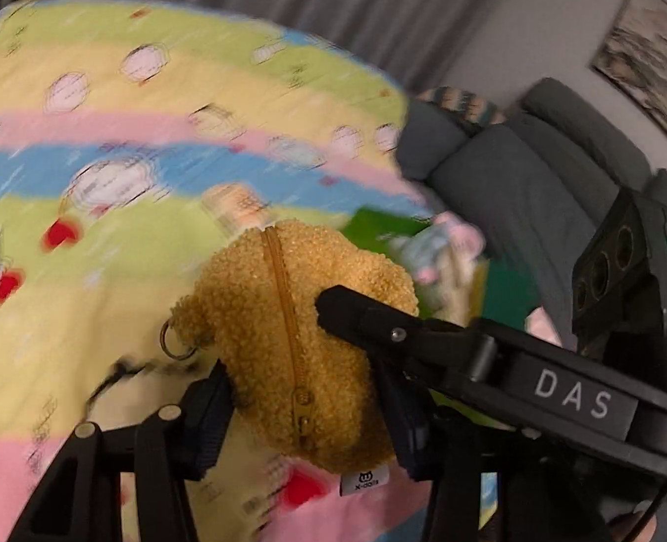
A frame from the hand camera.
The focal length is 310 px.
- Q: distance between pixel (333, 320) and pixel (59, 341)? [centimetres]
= 19.6
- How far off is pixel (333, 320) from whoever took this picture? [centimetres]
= 10.7
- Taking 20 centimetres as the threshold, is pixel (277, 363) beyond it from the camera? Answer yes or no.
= no
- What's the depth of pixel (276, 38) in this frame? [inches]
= 19.2
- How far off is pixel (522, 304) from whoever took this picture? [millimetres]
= 273
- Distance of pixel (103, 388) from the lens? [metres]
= 0.145
